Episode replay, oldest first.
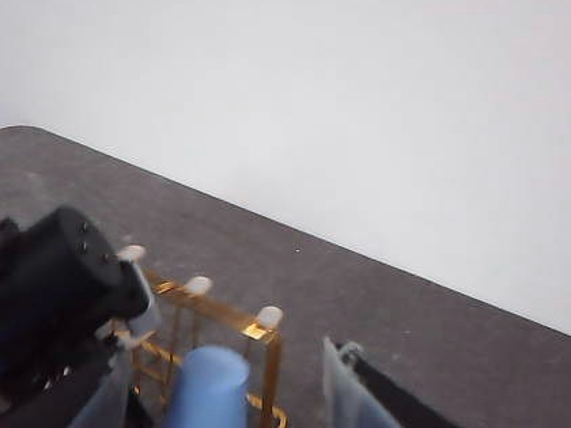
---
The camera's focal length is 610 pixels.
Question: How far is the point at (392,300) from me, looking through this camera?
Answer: 33.7 inches

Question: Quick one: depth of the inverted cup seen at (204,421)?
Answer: 19.2 inches

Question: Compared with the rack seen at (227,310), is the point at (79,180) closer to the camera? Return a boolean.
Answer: false

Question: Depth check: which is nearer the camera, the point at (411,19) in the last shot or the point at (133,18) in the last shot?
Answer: the point at (411,19) in the last shot

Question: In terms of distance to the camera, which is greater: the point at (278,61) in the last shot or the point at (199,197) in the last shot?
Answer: the point at (199,197) in the last shot

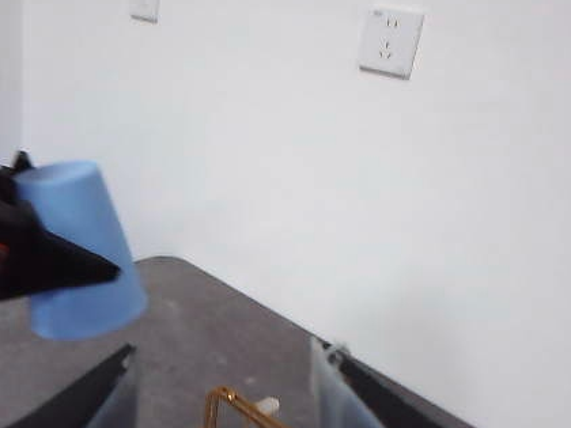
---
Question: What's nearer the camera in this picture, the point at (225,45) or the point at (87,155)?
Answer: the point at (225,45)

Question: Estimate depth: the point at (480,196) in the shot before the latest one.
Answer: 32.7 inches

